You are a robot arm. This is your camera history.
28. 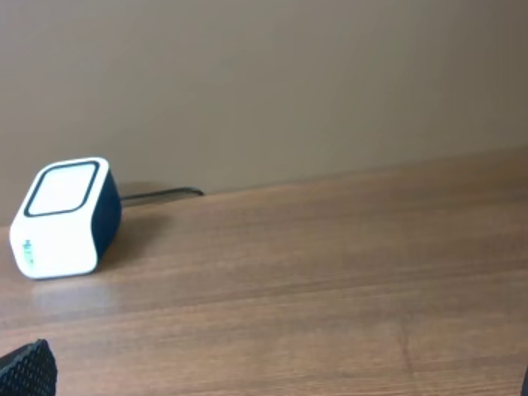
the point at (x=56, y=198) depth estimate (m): 0.532
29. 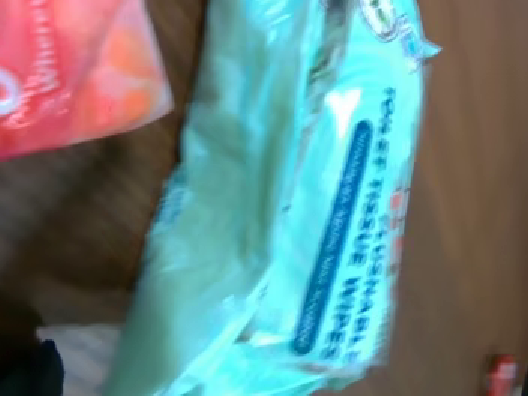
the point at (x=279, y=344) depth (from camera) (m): 0.098
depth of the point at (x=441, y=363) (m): 0.295
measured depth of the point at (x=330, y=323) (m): 0.102
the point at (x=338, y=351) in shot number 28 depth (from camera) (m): 0.352
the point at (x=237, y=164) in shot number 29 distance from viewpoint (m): 0.102
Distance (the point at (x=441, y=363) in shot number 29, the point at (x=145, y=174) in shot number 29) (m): 0.255
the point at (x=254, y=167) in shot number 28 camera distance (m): 0.633
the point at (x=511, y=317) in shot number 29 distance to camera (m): 0.420
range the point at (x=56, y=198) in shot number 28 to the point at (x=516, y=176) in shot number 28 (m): 0.511
